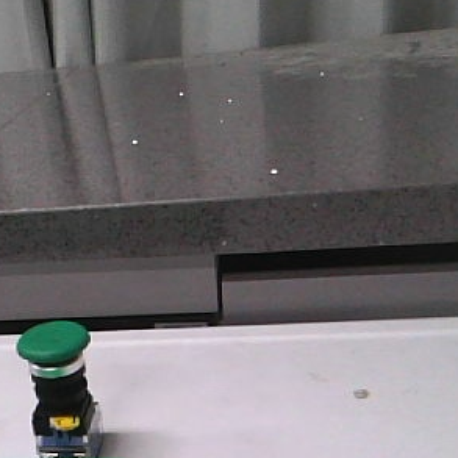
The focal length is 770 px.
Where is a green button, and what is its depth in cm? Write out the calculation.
Pixel: (52, 343)
Endpoints: (17, 343), (88, 343)
Size in pixels = 88 - 17 = 71 px
Real size ≈ 3.7 cm
Depth = focal length · real size / size in pixels = 770 · 3.7 / 71 = 40.1 cm
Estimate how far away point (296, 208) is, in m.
0.50
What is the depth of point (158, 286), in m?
0.56
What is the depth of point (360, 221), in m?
0.49
